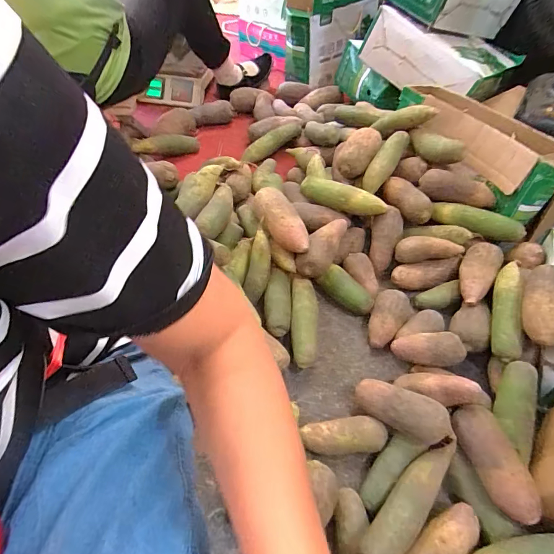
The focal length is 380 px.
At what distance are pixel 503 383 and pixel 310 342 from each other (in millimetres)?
339

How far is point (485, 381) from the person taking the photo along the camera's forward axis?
704 millimetres

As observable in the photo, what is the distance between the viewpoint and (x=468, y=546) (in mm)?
502

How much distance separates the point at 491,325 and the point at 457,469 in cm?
27.3

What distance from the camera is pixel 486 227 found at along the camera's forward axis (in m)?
0.82

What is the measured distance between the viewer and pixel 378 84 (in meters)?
1.13

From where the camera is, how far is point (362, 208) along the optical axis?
0.84 metres

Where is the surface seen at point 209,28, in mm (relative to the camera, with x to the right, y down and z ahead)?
(-207, -758, 1145)

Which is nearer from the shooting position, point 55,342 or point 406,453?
point 55,342

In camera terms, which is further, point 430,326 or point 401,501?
point 430,326

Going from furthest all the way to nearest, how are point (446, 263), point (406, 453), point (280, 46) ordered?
point (280, 46), point (446, 263), point (406, 453)

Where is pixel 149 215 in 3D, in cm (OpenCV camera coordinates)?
(-6.3, -3.0, 18.5)

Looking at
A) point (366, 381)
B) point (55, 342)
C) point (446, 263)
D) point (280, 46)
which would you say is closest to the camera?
point (55, 342)

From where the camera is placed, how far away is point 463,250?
806mm

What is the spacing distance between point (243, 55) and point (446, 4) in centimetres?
97.9

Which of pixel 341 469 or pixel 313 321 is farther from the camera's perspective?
pixel 313 321

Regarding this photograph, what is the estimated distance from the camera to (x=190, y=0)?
1.07 meters

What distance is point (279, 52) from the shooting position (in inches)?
56.21

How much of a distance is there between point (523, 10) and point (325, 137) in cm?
61.0

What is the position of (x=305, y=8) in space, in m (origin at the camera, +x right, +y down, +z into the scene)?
(0.096, -0.894, 1.251)

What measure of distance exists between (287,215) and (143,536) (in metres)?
0.61

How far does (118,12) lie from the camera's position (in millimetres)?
836

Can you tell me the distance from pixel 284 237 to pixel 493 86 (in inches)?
29.34
